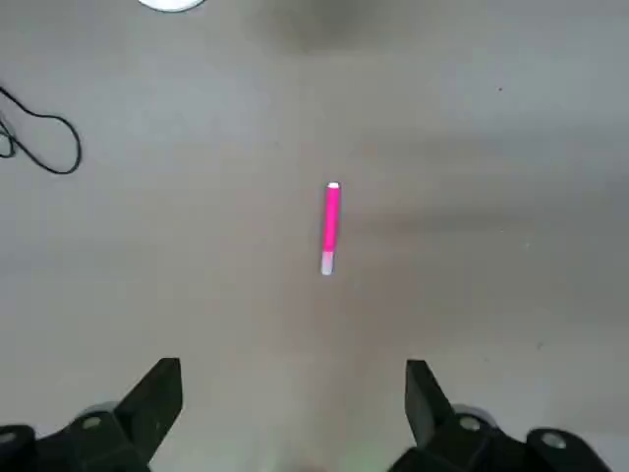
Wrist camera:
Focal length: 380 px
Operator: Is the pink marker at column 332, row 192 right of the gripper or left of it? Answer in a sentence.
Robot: To grasp the pink marker at column 332, row 192, the jaws have to slide right.
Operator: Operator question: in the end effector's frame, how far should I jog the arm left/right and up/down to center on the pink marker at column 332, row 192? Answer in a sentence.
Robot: To center the pink marker at column 332, row 192 on the tool axis, the gripper moves 24 mm right and 71 mm up.
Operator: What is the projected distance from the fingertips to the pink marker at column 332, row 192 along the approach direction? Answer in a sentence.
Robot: Along the gripper's pointing direction, the pink marker at column 332, row 192 lies ahead of the fingertips by 380 mm.
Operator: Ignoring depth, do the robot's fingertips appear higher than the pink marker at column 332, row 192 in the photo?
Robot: No.
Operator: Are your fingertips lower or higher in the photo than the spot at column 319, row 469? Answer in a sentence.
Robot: The fingertips are higher in the photo.
